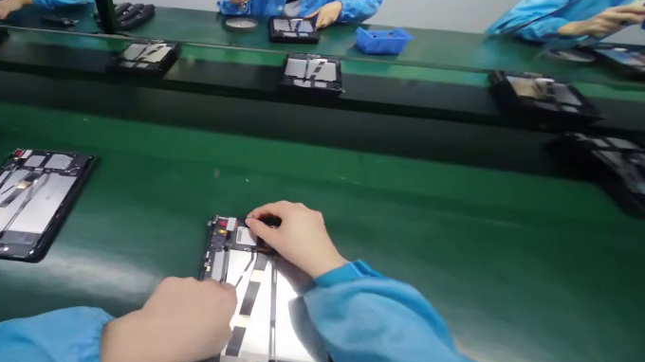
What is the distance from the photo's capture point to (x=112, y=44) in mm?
785

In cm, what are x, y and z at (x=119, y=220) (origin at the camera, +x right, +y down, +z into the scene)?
(-29.6, 8.7, 39.4)

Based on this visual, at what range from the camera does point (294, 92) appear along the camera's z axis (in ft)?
2.482

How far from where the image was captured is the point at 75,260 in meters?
0.342

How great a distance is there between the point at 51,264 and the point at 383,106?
0.799m

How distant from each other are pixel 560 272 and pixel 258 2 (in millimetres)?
1314

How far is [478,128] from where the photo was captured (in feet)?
2.643

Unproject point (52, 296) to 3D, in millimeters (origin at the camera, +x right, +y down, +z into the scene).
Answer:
(-324, 200, 303)

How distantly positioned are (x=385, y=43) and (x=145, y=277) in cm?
103.3

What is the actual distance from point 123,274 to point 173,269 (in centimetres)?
6.7

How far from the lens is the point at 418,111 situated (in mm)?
817

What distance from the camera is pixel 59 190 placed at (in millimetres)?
376

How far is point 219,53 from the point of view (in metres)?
1.089

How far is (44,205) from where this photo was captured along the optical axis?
354mm

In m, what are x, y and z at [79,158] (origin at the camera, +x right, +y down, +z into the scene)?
(-0.416, -0.046, 0.423)

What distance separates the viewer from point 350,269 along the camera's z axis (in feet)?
1.230
